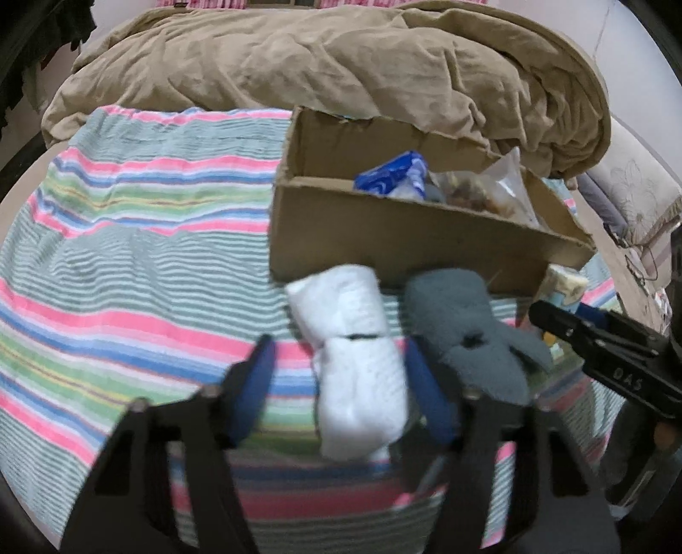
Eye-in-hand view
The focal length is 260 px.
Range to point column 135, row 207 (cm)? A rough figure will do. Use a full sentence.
Measured from the camera, point column 135, row 207 is 18cm away.
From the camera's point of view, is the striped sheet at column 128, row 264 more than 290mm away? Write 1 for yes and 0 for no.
0
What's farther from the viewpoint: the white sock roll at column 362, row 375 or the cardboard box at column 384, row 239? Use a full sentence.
Between the white sock roll at column 362, row 375 and the cardboard box at column 384, row 239, the more distant from the lens is the cardboard box.
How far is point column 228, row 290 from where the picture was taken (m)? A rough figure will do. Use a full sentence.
From where the picture was taken, point column 228, row 290 is about 0.14m away.
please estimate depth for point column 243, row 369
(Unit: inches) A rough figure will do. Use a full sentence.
The camera is separated from point column 243, row 369 by 3in.
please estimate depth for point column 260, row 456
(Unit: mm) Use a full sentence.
From where the picture was taken, point column 260, row 456 is about 89mm away.
